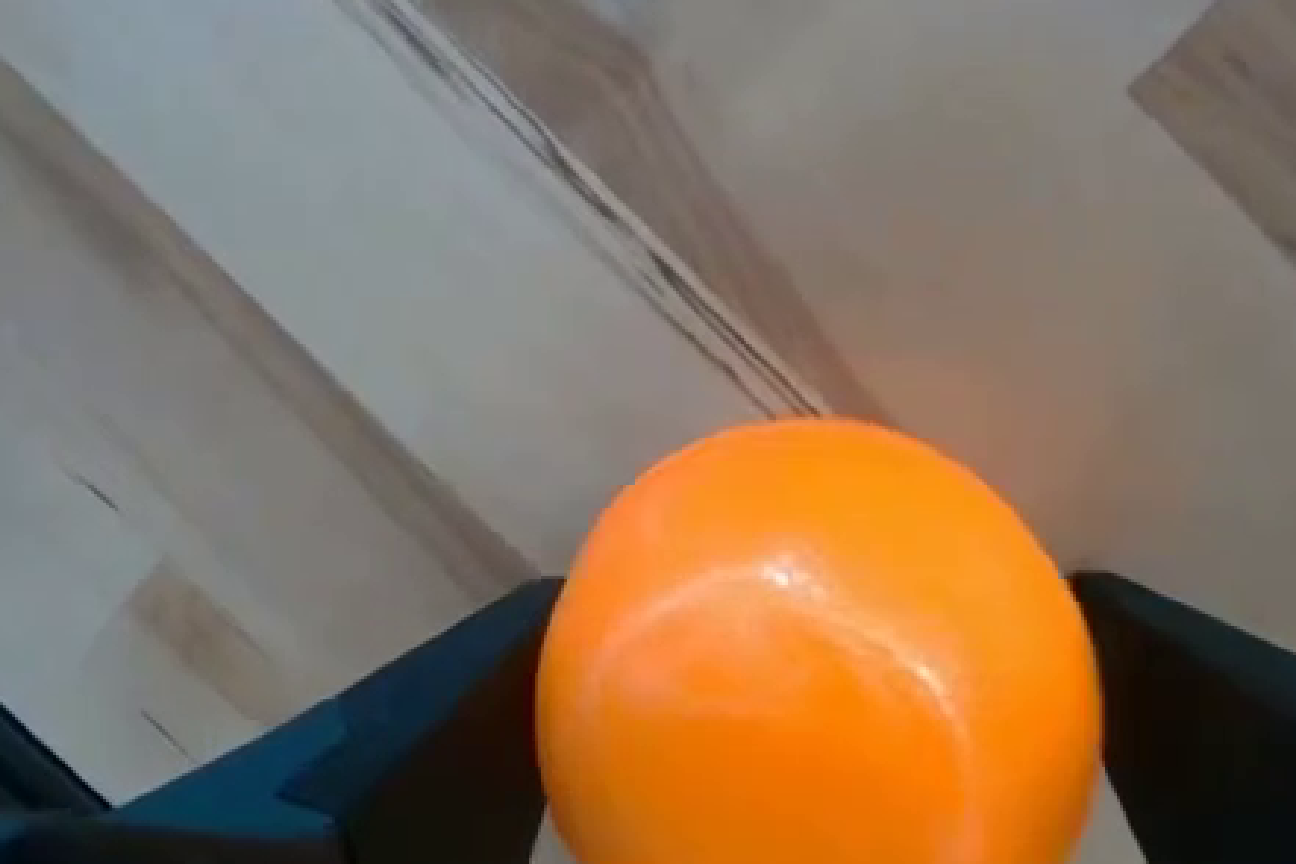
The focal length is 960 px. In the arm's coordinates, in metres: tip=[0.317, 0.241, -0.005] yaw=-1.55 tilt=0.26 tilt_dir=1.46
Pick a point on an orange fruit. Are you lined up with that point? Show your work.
Orange fruit: at (824, 695)
Going straight down, the gripper lands at: (830, 617)
Error right in the image ≈ 0.004 m
Error up in the image ≈ 0.010 m (measured in the arm's xy plane; from this camera angle, the point appears below the landing spot)
Image right, in the arm's axes = (cos(yaw), sin(yaw)) = (cos(-1.55), sin(-1.55)) = (0.021, -1.000)
Image up, in the arm's axes = (-sin(yaw), cos(yaw)) = (1.000, 0.021)
Move = error right · image right + error up · image up = 0.004 · (0.021, -1.000) + 0.010 · (1.000, 0.021) = (0.010, -0.004) m
Target = tip + move = (0.317, 0.241) + (0.010, -0.004) = (0.327, 0.237) m
Length of the move = √(0.010² + (-0.004)²) = 0.011 m
Lined up (within 0.02 m)? 0.011 < 0.02, so yes
